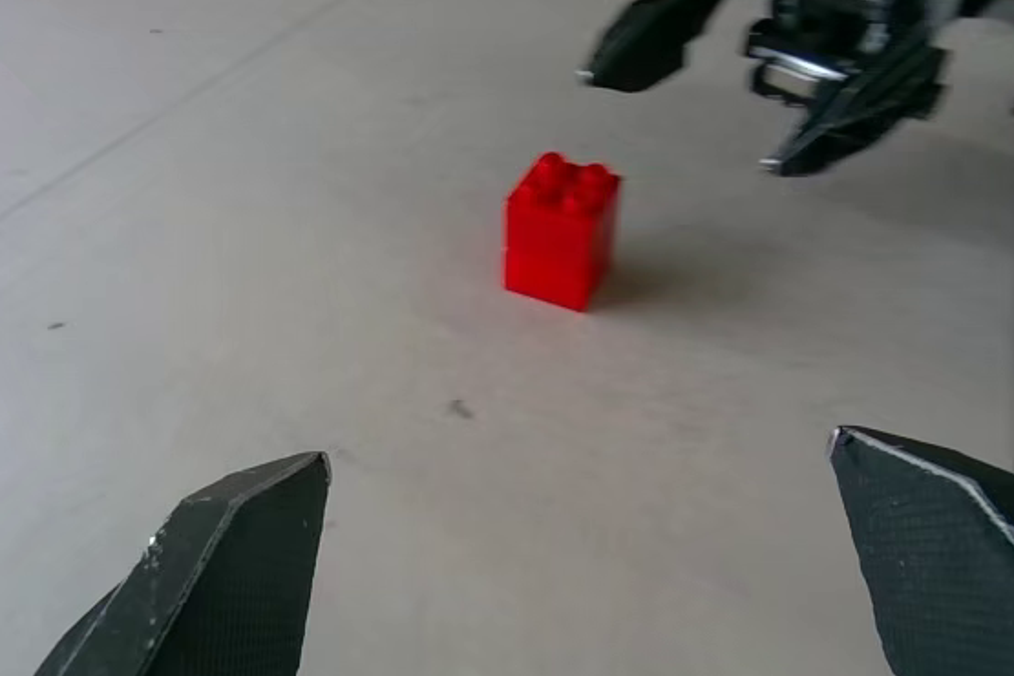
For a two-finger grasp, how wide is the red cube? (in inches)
1.5
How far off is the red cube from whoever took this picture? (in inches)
9.2
